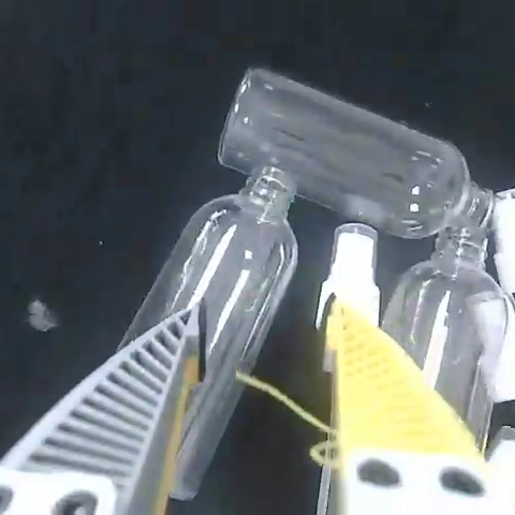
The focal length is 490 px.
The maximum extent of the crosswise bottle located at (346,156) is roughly 4 inches.
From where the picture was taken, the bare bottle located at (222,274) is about 6 inches away.
